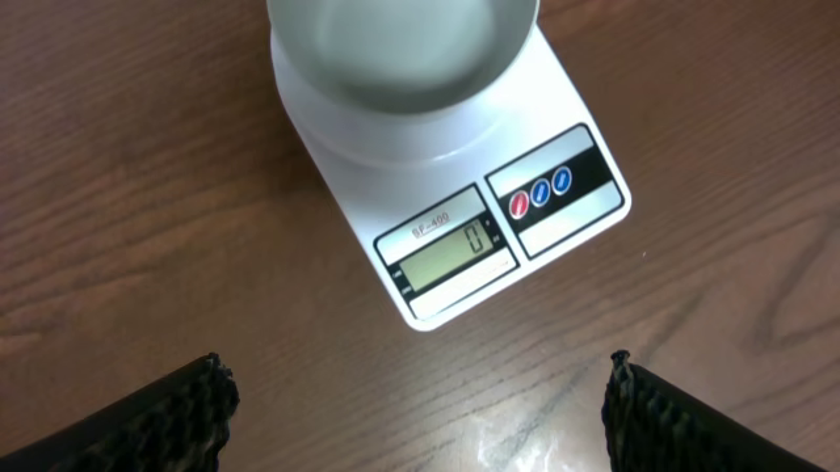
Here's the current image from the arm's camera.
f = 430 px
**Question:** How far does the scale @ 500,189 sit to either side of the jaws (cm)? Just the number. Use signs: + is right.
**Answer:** 4.5

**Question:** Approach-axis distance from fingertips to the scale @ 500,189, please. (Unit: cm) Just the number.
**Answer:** 16.1

